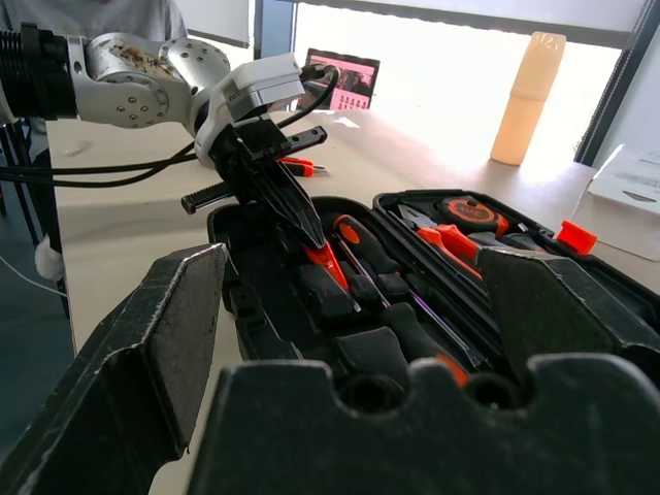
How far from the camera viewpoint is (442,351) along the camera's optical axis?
22.7 cm

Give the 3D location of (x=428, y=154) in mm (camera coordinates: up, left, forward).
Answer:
(138, -161, 624)

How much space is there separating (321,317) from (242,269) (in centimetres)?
6.9

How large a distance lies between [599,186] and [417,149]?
28.0 cm

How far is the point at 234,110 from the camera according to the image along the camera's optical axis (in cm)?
26.7

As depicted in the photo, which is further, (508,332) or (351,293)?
(351,293)

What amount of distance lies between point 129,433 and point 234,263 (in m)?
0.222

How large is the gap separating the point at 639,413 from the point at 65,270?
0.317m

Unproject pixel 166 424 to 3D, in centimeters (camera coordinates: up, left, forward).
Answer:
(-2.9, 2.5, 6.5)

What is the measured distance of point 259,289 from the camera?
0.264 m

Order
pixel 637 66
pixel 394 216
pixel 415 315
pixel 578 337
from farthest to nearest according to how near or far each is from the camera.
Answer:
pixel 637 66 → pixel 394 216 → pixel 415 315 → pixel 578 337

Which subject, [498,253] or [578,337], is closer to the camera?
[578,337]

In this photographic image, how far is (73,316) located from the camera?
9.59 inches

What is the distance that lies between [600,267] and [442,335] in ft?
0.598

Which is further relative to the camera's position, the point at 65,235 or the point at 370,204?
the point at 370,204

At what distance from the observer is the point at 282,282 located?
273 millimetres

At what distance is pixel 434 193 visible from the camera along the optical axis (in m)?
0.408

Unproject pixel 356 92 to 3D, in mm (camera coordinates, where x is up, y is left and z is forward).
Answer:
(350, -75, 936)

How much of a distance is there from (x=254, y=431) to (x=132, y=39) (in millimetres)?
334

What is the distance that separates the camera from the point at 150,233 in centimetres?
32.2

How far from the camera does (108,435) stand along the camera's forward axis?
5.6 centimetres

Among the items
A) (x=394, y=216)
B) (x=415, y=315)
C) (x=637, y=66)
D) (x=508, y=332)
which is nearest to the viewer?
(x=508, y=332)

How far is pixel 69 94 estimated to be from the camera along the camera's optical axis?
290 mm
